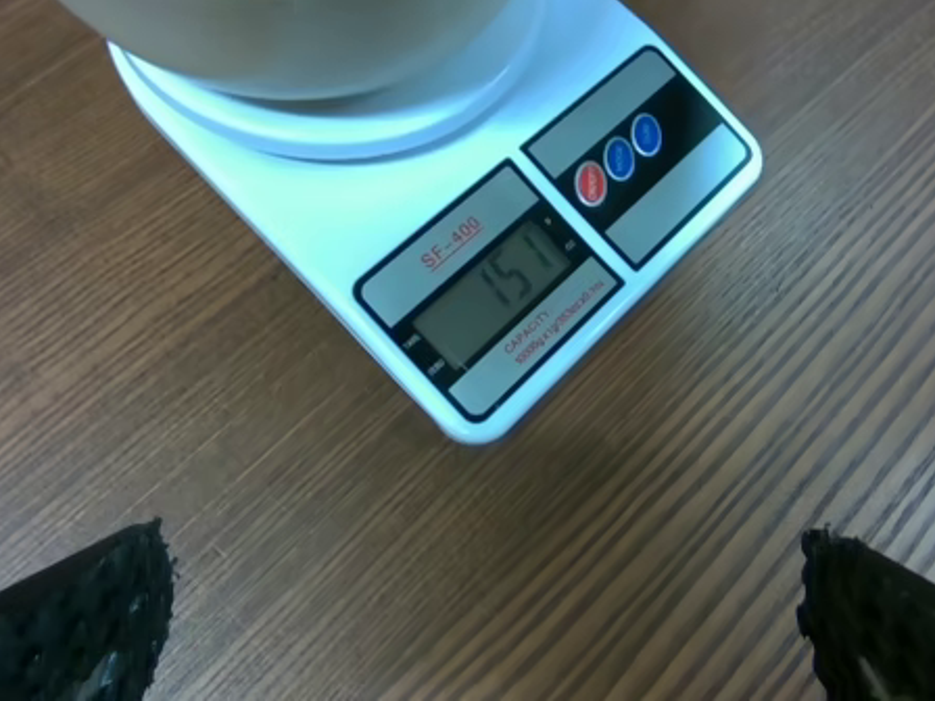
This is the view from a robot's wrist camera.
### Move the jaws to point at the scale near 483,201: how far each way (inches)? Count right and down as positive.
[-0.2, -0.5]

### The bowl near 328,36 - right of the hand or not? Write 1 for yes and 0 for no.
0

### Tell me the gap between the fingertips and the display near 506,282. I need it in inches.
4.9

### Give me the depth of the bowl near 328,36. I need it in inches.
5.8

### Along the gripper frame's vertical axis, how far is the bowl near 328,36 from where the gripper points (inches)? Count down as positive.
-2.5

